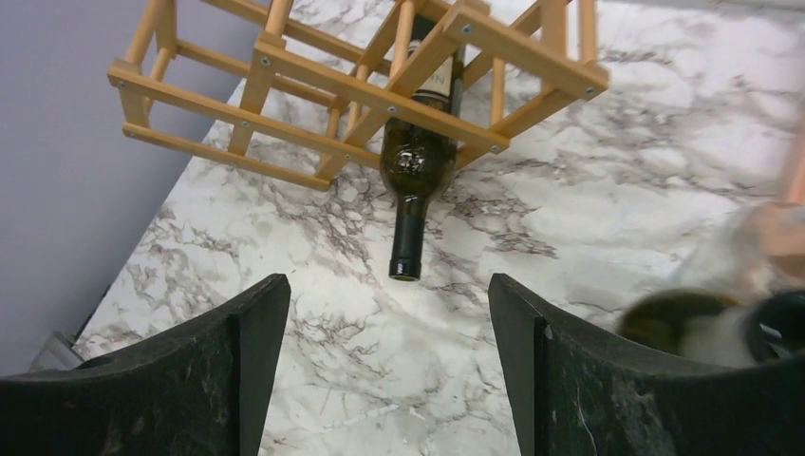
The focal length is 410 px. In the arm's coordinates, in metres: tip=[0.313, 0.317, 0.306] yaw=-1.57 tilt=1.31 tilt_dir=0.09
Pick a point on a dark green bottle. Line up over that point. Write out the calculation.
Dark green bottle: at (418, 157)
Where the gripper would land: (491, 365)
Error right in the picture ≈ -0.037 m
Error up in the picture ≈ 0.173 m
Picture right, in the arm's axes = (cos(yaw), sin(yaw)) = (cos(-1.57), sin(-1.57)) = (0.001, -1.000)
Picture up, in the arm's axes = (-sin(yaw), cos(yaw)) = (1.000, 0.001)
Move = error right × picture right + error up × picture up = -0.037 × (0.001, -1.000) + 0.173 × (1.000, 0.001) = (0.173, 0.037) m
Goal = tip + move = (0.313, 0.317) + (0.173, 0.037) = (0.486, 0.354) m
Length of the move = √(0.173² + 0.037²) = 0.177 m
Lined up already (within 0.02 m)? 0.177 ≥ 0.02, so no
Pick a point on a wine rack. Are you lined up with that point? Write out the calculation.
Wine rack: at (277, 70)
Where the gripper would land: (491, 365)
Error right in the picture ≈ -0.114 m
Error up in the picture ≈ 0.194 m
Picture right, in the arm's axes = (cos(yaw), sin(yaw)) = (cos(-1.57), sin(-1.57)) = (0.001, -1.000)
Picture up, in the arm's axes = (-sin(yaw), cos(yaw)) = (1.000, 0.001)
Move = error right × picture right + error up × picture up = -0.114 × (0.001, -1.000) + 0.194 × (1.000, 0.001) = (0.194, 0.114) m
Goal = tip + move = (0.313, 0.317) + (0.194, 0.114) = (0.507, 0.431) m
Length of the move = √(0.194² + 0.114²) = 0.225 m
Lined up (within 0.02 m)? 0.225 ≥ 0.02, so no
